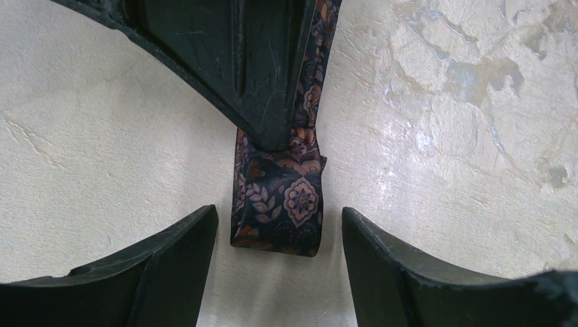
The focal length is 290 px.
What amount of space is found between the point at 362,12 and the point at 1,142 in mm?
211

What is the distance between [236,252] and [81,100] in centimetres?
11.8

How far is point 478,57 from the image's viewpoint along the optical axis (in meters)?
0.174

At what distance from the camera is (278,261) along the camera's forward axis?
6.06 inches

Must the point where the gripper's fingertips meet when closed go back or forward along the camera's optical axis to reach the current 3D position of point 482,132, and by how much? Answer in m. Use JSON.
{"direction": "forward", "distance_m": 0.020}

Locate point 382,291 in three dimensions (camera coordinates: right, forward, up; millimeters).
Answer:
(26, 85, -37)

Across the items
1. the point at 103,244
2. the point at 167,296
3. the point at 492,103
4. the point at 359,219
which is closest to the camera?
the point at 167,296

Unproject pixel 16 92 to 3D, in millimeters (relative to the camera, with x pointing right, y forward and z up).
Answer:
(-149, 157, 39)

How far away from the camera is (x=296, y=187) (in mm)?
135

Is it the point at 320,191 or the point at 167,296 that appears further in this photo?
the point at 320,191

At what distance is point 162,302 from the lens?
8.6 centimetres

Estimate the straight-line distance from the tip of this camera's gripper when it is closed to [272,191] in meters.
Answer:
0.020

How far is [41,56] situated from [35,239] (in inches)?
3.88

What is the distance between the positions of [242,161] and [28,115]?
122 millimetres

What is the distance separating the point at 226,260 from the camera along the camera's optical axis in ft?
0.500

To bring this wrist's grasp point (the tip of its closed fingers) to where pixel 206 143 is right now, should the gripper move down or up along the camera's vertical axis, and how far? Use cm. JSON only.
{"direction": "up", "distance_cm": 3.6}

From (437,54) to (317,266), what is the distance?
0.460 ft

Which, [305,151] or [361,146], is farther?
[361,146]

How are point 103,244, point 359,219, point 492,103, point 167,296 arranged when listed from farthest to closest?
point 492,103 → point 103,244 → point 359,219 → point 167,296

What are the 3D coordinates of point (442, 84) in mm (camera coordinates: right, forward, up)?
(87, 171, 46)

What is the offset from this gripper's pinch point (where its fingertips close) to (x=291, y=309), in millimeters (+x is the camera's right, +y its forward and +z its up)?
(7, 3, -50)

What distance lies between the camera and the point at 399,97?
0.552ft

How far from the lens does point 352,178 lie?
0.529ft

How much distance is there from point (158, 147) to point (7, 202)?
0.081 meters

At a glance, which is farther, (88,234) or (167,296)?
(88,234)

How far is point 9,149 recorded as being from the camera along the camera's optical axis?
0.153 meters

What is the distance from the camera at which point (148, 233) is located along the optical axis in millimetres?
152
